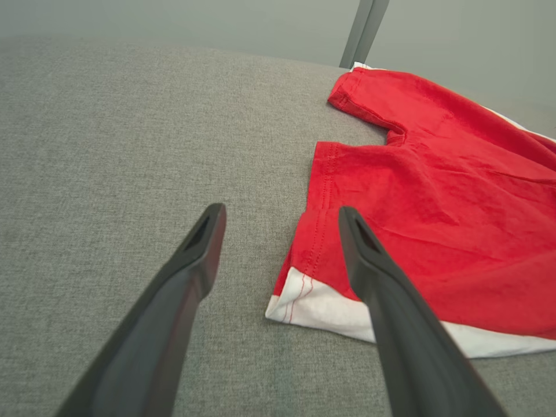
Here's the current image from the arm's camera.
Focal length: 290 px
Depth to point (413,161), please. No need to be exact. roughly 21 cm
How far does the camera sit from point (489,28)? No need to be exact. roughly 61 cm
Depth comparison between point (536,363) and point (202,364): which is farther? point (536,363)
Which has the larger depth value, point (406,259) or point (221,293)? point (406,259)
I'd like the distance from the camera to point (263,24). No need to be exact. roughly 58 cm
